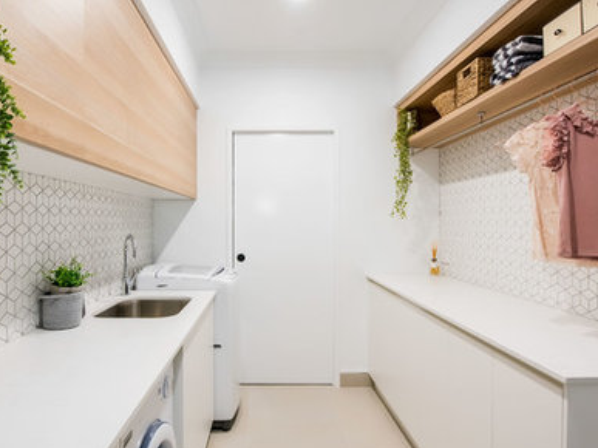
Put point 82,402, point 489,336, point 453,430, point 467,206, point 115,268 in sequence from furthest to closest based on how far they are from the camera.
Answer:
point 467,206 > point 115,268 > point 453,430 > point 489,336 > point 82,402

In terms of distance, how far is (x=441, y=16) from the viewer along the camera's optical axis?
2446 mm

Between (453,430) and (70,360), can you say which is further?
(453,430)

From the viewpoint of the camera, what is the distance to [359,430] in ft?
8.19

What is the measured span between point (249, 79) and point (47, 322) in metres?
2.32

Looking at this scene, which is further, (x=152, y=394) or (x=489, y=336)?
(x=489, y=336)

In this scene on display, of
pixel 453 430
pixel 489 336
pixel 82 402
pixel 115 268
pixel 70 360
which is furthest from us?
pixel 115 268

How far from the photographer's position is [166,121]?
6.75ft

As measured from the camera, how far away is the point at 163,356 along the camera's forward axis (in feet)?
4.08

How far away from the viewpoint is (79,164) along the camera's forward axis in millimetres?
1183

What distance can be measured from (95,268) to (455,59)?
89.8 inches

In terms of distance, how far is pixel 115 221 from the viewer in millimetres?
2305

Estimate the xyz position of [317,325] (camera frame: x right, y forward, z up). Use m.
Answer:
(0.13, 3.18, -0.80)

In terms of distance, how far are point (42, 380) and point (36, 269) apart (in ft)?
2.11

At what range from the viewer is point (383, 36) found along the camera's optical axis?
2888 millimetres

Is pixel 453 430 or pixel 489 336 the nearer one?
pixel 489 336

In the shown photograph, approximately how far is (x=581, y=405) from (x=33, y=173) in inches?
75.2

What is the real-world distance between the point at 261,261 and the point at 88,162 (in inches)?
82.6

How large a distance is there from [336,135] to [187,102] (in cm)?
118

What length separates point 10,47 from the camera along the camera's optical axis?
70 centimetres

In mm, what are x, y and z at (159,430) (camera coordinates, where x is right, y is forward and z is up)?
(-419, 1150, -612)

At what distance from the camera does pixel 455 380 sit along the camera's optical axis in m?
1.75

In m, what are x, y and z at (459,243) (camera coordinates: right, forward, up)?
(1.10, 2.91, -0.13)
